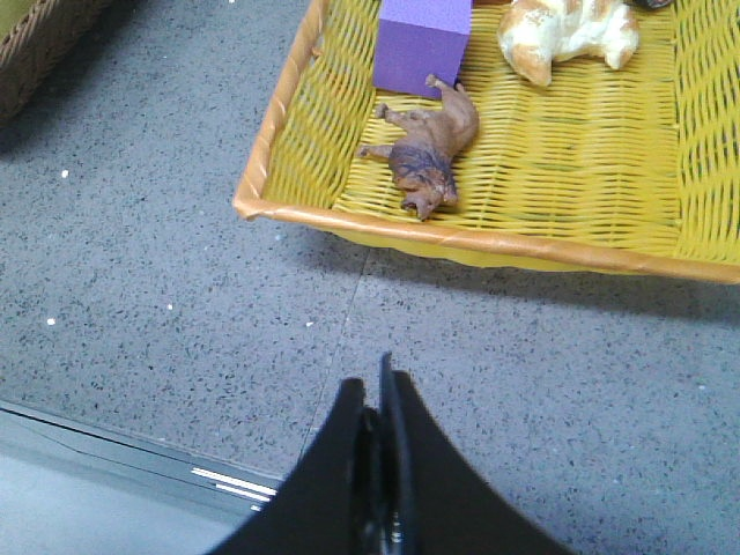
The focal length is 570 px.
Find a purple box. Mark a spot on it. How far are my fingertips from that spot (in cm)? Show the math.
Where the fingertips would meet: at (381, 420), depth ≈ 11.7 cm
Purple box: at (422, 34), depth ≈ 37.2 cm
Ahead = object depth − fingertip depth = 37.2 − 11.7 = 25.5 cm
Right of the fingertips ≈ 3.4 cm
Down from the fingertips ≈ -18.1 cm
Straight-line distance = √(ahead² + right² + down²) = √(25.5² + 3.4² + (-18.1)²) = 31.5 cm
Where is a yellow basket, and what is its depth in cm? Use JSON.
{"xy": [607, 170], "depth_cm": 37.6}
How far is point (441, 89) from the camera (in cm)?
39.2
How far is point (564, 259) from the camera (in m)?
0.276
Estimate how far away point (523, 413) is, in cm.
30.8
